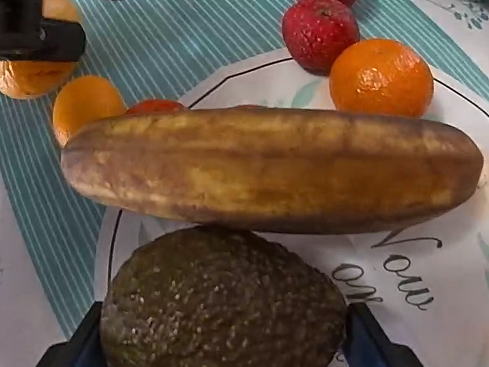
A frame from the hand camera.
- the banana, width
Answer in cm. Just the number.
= 3.0
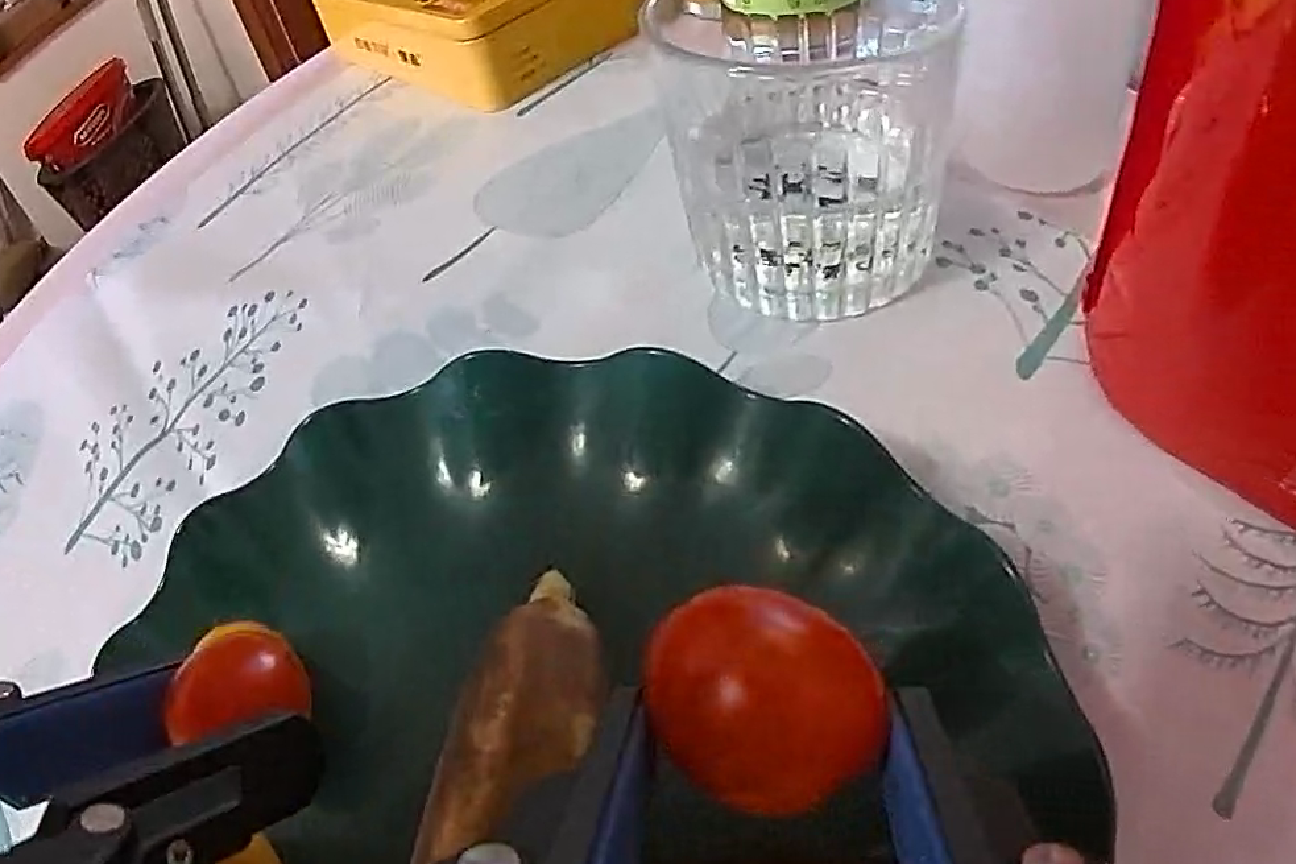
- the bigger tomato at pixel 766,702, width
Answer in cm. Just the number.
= 3.2
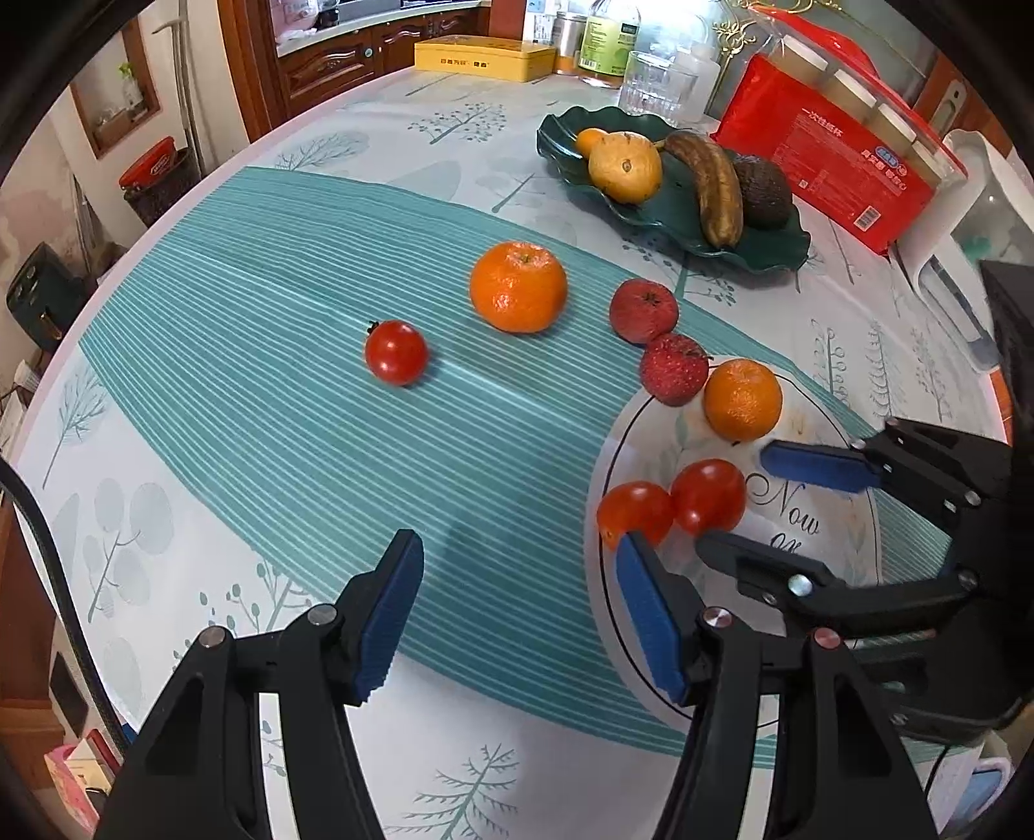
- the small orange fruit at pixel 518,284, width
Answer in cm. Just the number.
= 4.4
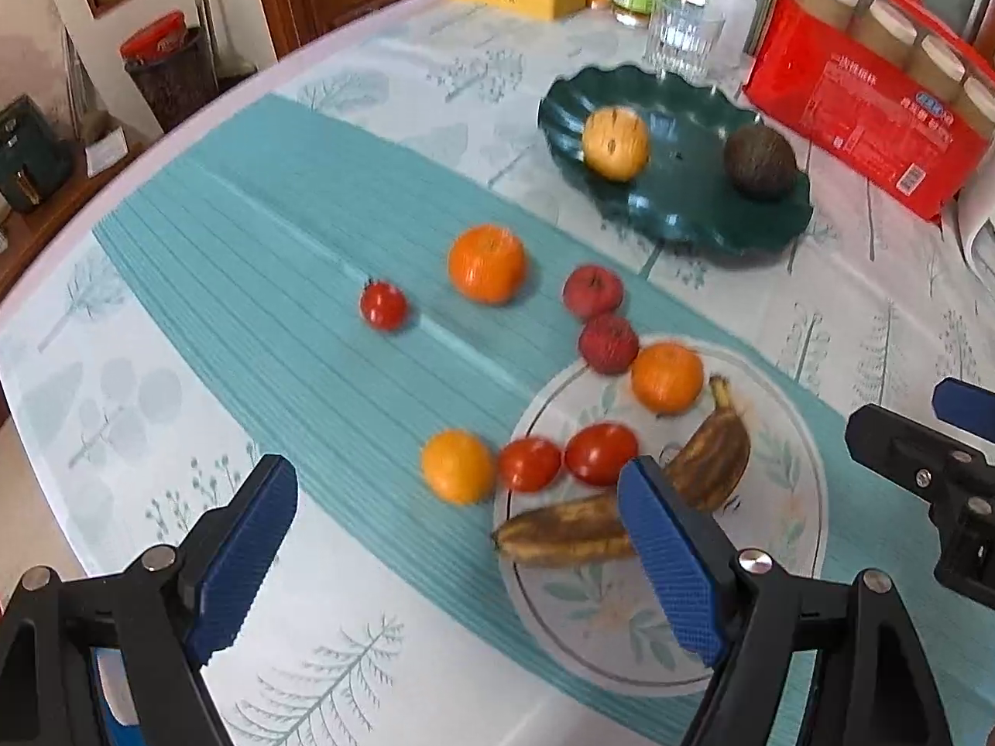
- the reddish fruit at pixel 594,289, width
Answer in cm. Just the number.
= 3.1
